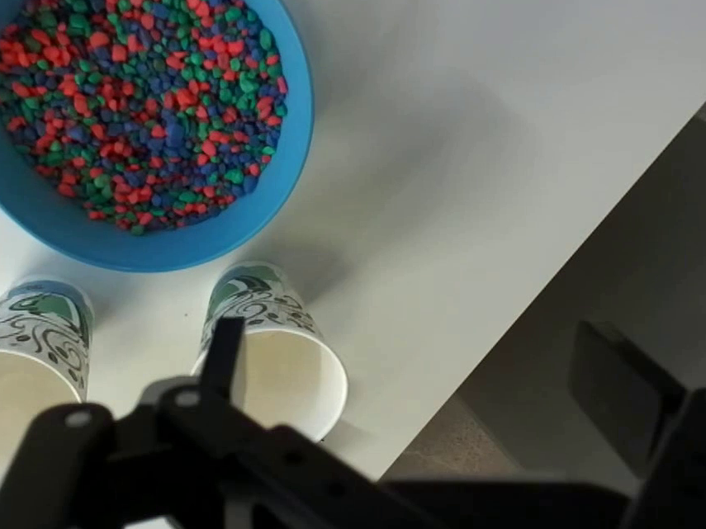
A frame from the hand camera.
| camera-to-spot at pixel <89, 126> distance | 31.5 centimeters |
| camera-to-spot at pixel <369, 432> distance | 49.6 centimeters |
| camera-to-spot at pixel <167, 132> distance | 32.6 centimeters |
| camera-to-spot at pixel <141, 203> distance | 33.8 centimeters |
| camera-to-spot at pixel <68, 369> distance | 30.4 centimeters |
